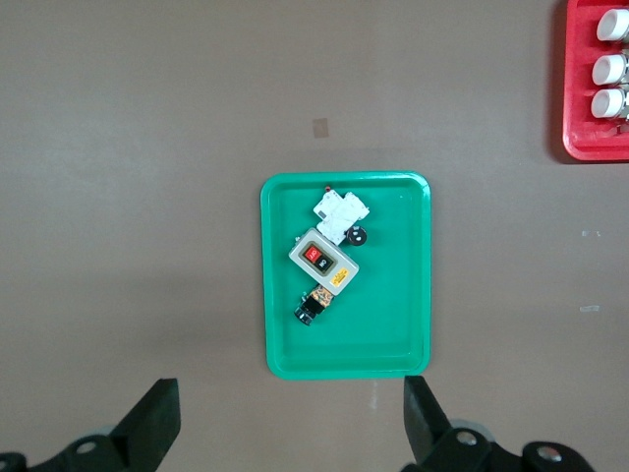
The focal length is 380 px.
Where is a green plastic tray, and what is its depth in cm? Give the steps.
Location: (371, 334)
Opposite edges: (344, 172), (350, 377)
Size in pixels = sqrt((350 - 344)**2 + (377 - 172)**2) = 205 px
Real size ~ 32.9 cm
Distance = focal length * real size / size in pixels = 380 * 32.9 / 205 = 61.0 cm
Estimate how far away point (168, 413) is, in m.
0.140
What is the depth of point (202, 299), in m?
0.630
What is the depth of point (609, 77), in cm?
56.4
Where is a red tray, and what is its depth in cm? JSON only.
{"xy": [593, 138], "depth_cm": 60.1}
